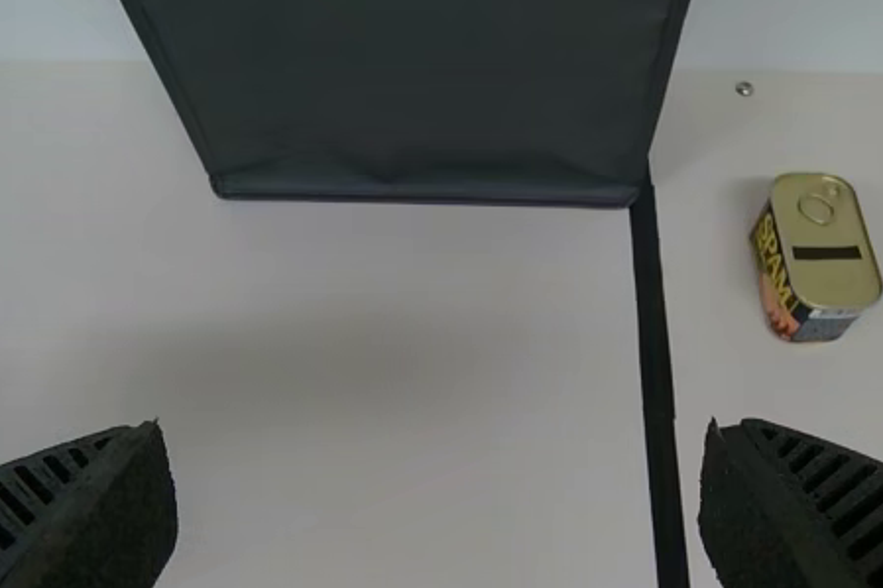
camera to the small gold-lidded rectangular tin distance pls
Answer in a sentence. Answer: The distance from the camera to the small gold-lidded rectangular tin is 46.7 cm.
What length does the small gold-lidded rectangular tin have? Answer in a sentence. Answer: Based on the photo, the length of the small gold-lidded rectangular tin is estimated at 10.6 cm.
